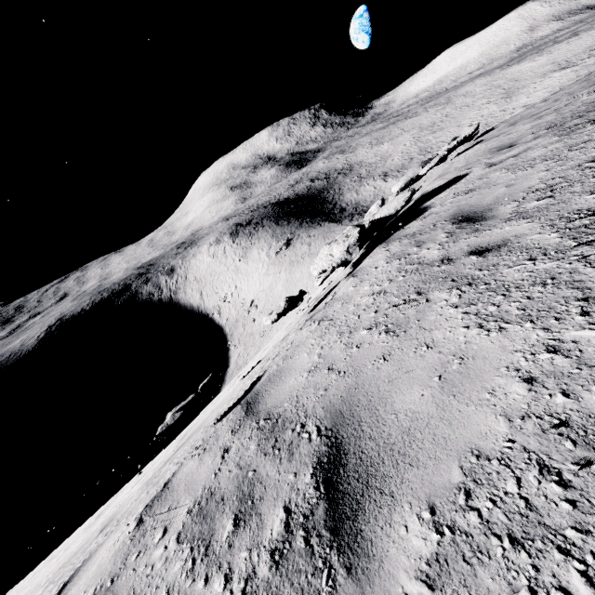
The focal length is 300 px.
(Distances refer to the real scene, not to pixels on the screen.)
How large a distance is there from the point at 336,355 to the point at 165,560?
2067 mm

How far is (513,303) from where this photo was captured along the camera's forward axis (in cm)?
228

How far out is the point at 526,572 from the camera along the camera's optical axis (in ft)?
3.47

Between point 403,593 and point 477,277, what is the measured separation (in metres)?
2.55

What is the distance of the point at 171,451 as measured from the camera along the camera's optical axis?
5.96 meters

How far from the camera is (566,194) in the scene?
329 centimetres

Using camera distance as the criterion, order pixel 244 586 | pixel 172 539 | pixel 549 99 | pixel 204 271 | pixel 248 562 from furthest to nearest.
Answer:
pixel 204 271 → pixel 549 99 → pixel 172 539 → pixel 248 562 → pixel 244 586

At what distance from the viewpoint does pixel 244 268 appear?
64688 mm

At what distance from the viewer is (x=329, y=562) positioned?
4.76 ft

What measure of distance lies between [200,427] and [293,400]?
3.27 m

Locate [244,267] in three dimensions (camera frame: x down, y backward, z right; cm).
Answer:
(-658, -6481, -1165)

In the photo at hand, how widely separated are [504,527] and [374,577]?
588 mm

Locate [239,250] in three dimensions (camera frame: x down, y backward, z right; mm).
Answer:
(-10712, -67875, -13257)

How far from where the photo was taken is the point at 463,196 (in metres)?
5.49

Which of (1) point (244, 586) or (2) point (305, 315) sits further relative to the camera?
(2) point (305, 315)

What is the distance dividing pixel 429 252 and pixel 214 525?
386 centimetres

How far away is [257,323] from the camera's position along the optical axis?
169 feet

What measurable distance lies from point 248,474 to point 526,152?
709cm

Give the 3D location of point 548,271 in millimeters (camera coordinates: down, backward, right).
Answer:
(-212, -2375, 2008)

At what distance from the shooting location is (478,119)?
62.5 meters

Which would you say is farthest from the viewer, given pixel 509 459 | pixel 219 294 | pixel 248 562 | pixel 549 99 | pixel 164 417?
pixel 219 294

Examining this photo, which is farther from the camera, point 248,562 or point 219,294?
point 219,294

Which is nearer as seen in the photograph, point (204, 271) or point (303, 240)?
point (303, 240)
